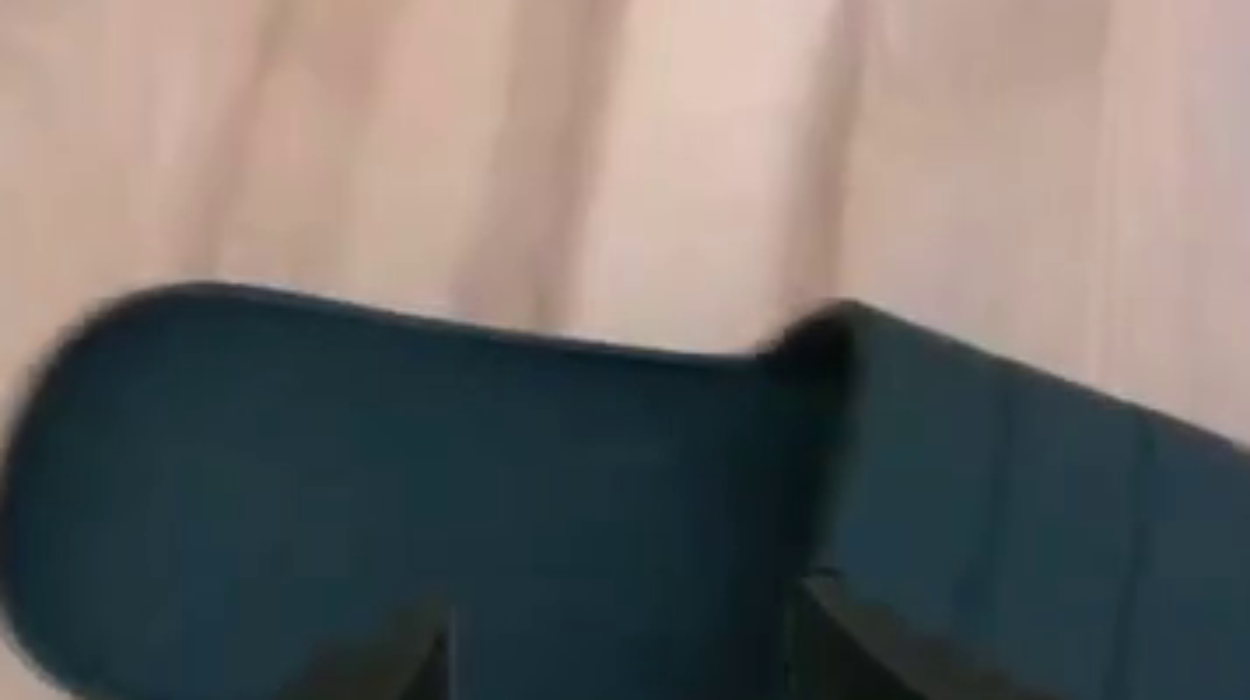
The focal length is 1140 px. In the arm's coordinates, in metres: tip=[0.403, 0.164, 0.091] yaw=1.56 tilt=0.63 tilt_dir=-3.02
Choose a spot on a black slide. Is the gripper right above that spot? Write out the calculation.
Black slide: at (299, 463)
Going straight down, the gripper lands at: (619, 663)
Offset right in the image ≈ -0.052 m
Offset up in the image ≈ 0.032 m
Image right, in the arm's axes = (cos(yaw), sin(yaw)) = (cos(1.56), sin(1.56)) = (0.011, 1.000)
Image up, in the arm's axes = (-sin(yaw), cos(yaw)) = (-1.000, 0.011)
Move = offset right · image right + offset up · image up = -0.052 · (0.011, 1.000) + 0.032 · (-1.000, 0.011) = (-0.033, -0.052) m
New position = tip + move = (0.403, 0.164) + (-0.033, -0.052) = (0.370, 0.112) m
Distance to move = √((-0.033)² + (-0.052)²) = 0.062 m
Lined up (within 0.02 m)? 0.062 ≥ 0.02, so no
